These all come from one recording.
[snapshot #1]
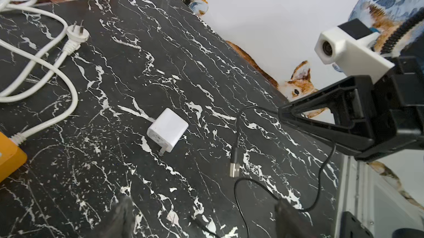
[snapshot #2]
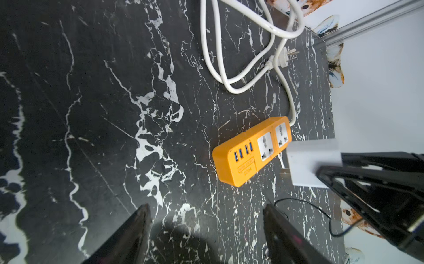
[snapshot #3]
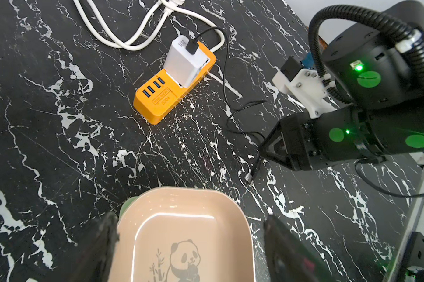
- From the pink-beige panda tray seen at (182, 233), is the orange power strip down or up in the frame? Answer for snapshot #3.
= up
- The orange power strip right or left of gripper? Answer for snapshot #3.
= left
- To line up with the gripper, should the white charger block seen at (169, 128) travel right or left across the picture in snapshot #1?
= right
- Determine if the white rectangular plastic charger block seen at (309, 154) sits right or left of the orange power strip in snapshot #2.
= right
